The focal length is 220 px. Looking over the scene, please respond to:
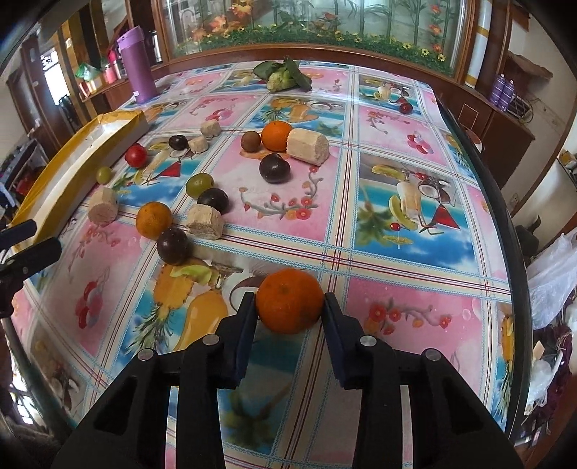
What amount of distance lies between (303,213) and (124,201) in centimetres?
19.7

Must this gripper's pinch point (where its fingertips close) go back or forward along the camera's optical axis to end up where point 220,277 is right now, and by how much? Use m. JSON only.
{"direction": "forward", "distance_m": 0.020}

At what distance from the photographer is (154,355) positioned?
0.060 metres

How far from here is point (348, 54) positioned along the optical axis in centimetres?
80.1

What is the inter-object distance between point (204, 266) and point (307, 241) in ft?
0.256

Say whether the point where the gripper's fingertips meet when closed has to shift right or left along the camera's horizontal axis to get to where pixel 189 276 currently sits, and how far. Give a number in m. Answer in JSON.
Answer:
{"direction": "left", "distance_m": 0.072}

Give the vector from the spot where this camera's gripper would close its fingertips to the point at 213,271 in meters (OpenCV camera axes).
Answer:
(-0.053, -0.015, 0.022)

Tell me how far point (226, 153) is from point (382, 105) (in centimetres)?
28.3

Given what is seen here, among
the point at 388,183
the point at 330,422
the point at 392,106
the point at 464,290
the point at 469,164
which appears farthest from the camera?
the point at 392,106

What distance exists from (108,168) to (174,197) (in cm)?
14.3

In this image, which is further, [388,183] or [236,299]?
[388,183]

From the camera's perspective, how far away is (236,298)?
0.460 feet

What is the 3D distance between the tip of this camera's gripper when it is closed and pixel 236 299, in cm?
3.6

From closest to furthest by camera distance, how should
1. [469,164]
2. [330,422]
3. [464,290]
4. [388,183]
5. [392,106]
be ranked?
[330,422] → [464,290] → [388,183] → [469,164] → [392,106]

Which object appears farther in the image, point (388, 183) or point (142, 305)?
point (388, 183)

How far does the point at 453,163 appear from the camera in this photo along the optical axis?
0.222 m

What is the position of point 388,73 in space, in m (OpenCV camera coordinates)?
(0.232, -0.380, 0.356)

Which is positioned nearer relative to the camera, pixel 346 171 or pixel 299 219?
pixel 299 219

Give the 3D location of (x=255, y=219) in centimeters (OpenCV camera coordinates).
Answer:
(-2.5, -1.7, 17.5)

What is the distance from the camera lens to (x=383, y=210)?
6.99 inches

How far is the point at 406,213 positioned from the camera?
17.6 cm

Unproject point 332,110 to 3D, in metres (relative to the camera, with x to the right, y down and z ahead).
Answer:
(0.067, -0.192, 0.283)

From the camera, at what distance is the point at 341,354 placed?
70mm

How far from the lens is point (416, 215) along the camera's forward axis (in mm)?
174

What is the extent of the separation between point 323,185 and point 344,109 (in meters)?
0.187

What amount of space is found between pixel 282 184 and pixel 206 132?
13.1cm

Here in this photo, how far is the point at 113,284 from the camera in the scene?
143 millimetres
